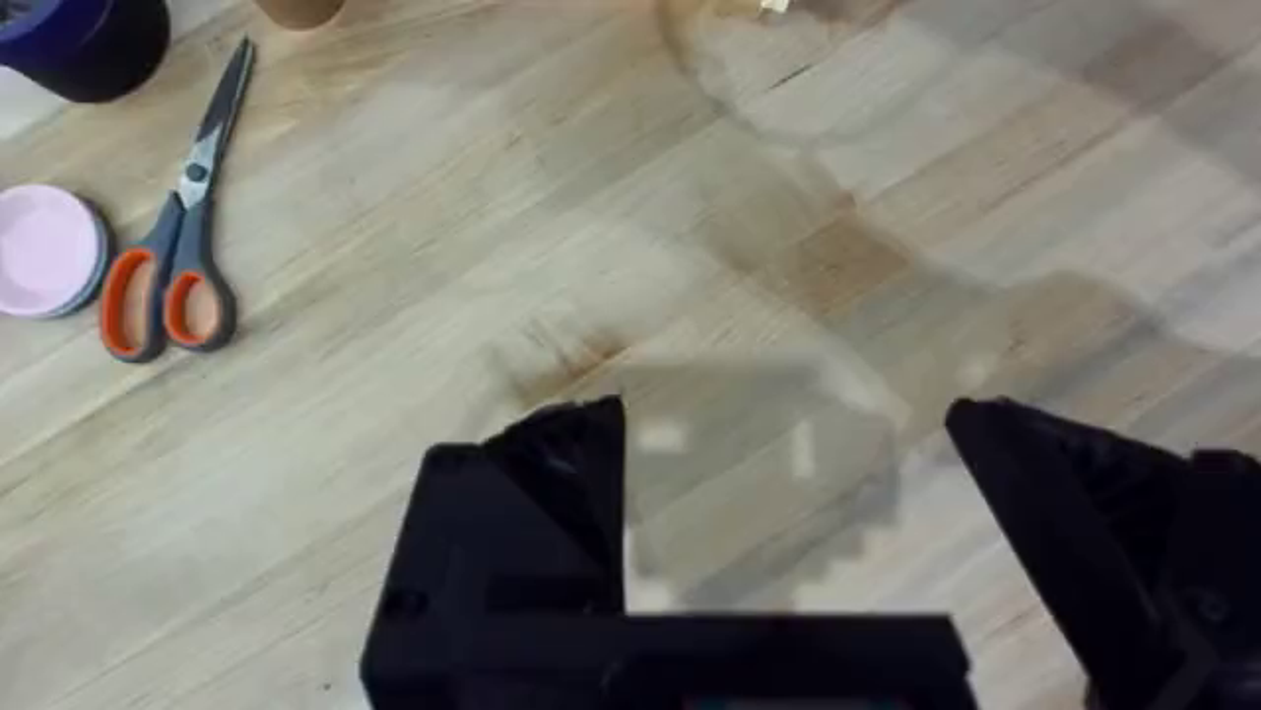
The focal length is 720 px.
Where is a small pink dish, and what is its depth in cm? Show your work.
Location: (42, 251)
Edge pixels: (57, 186), (57, 316)
Apparent span = 316 - 186 = 130 px
Physical span ≈ 7.8 cm
Distance = focal length * physical span / apparent span = 720 * 7.8 / 130 = 43.2 cm
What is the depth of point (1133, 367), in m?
0.420
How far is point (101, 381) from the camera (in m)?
0.434
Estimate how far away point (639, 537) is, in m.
0.416
